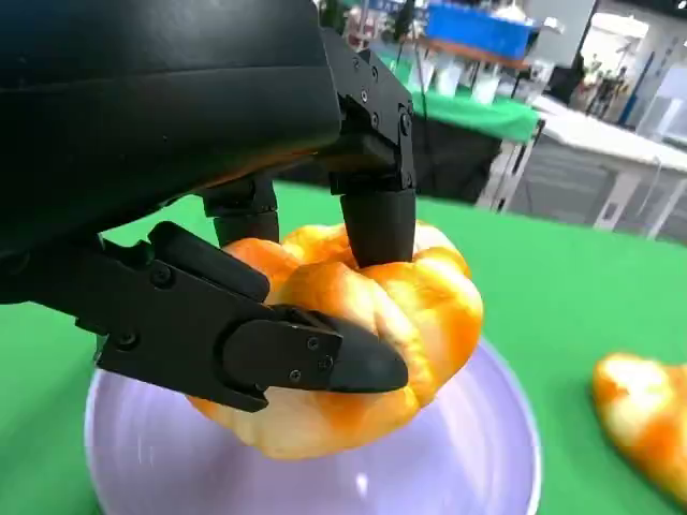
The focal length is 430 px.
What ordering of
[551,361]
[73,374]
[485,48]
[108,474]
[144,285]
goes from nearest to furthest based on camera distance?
1. [144,285]
2. [108,474]
3. [73,374]
4. [551,361]
5. [485,48]

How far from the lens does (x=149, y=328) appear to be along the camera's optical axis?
76 millimetres

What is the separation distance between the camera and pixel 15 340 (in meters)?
0.206

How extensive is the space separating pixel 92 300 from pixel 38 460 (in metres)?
0.135

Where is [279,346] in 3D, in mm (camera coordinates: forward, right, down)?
(89, -15, 18)

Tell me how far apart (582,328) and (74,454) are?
32.5 centimetres

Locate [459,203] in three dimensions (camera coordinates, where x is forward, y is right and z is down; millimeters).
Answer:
(1014, 265, -134)

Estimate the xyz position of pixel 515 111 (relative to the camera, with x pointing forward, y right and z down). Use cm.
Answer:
(91.4, 36.1, -32.3)

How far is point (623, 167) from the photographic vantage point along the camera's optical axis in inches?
42.35

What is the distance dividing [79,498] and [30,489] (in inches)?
0.70

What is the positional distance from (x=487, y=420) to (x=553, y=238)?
34.1cm

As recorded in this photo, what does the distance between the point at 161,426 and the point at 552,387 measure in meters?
0.214

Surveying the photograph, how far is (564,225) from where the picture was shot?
533mm

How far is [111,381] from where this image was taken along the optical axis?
174mm

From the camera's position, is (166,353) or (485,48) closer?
(166,353)

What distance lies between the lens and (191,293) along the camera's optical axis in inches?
3.12

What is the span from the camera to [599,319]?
1.104 feet

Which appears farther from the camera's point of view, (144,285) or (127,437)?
(127,437)

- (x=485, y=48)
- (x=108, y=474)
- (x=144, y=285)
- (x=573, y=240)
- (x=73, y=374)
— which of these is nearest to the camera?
(x=144, y=285)

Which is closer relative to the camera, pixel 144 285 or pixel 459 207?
pixel 144 285

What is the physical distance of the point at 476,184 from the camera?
3.251 ft

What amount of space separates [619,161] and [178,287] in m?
1.240

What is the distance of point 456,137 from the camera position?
0.925m
